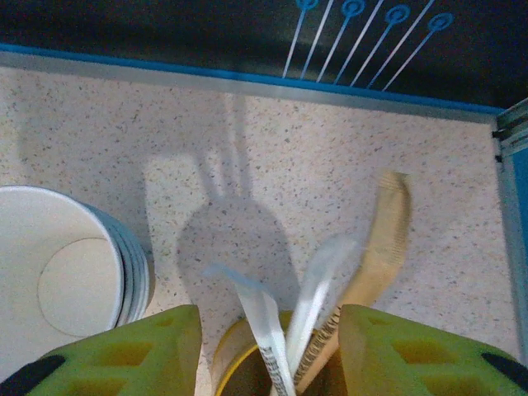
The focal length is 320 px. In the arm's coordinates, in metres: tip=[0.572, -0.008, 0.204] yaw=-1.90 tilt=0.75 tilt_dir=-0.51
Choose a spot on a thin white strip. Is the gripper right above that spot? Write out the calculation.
Thin white strip: at (367, 25)
Spot straight below the gripper: (262, 317)
Offset right in the image ≈ 0.103 m
Offset up in the image ≈ 0.221 m
Image right, in the arm's axes = (cos(yaw), sin(yaw)) = (cos(-1.90), sin(-1.90)) = (-0.323, -0.946)
Image up, in the arm's axes = (-sin(yaw), cos(yaw)) = (0.946, -0.323)
Move = offset right × image right + offset up × image up = 0.103 × (-0.323, -0.946) + 0.221 × (0.946, -0.323) = (0.176, -0.169) m
New position = tip + move = (0.572, -0.008) + (0.176, -0.169) = (0.748, -0.177) m
Length of the move = √(0.176² + (-0.169)²) = 0.244 m
Lined up (within 0.02 m)? 0.244 ≥ 0.02, so no
